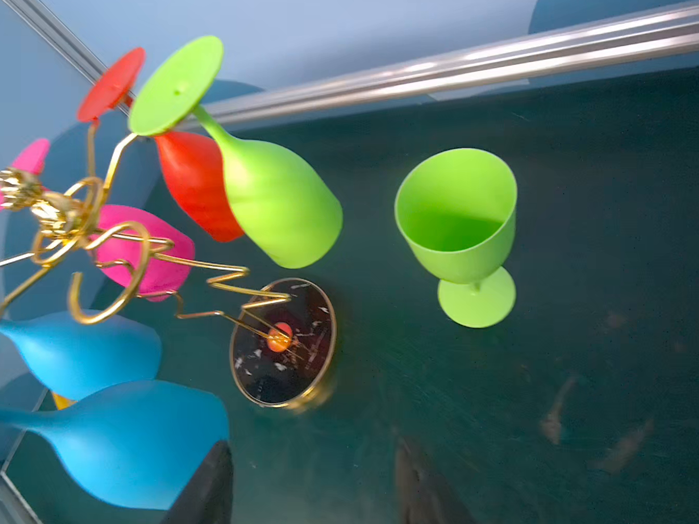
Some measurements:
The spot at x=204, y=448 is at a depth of 24.6 centimetres.
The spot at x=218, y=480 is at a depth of 7.7 centimetres.
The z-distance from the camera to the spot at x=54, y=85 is 62.0 centimetres.
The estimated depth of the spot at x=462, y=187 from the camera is 30.0 centimetres.
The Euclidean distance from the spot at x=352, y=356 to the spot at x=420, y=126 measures 32.5 centimetres.
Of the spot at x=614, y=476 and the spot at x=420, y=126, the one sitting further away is the spot at x=420, y=126.
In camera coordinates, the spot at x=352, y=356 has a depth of 41.6 centimetres.
